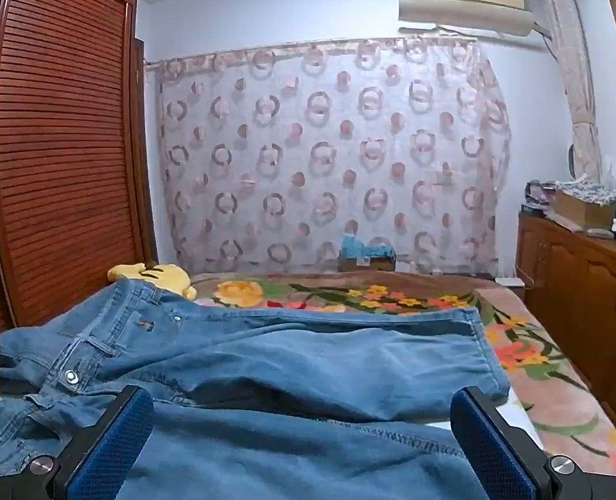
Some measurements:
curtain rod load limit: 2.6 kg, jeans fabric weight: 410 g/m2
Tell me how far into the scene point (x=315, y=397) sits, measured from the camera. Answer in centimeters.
Approx. 30.5 cm
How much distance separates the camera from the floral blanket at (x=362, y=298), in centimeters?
Approx. 129.4 cm
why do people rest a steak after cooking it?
Resting lets the juices settle back into the meat so fewer run out when it's cut.
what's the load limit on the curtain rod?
The curtain rod's load limit is 2.6 kg.
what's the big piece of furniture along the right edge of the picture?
It's a wooden cabinet with stuff piled on top.
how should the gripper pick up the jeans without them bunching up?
Grip them by the waistband or a hem edge and lift slowly so the legs hang straight.
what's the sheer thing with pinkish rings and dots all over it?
a curtain
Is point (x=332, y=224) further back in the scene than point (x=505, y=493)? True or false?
True
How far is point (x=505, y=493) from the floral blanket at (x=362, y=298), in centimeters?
Approx. 124.4 cm
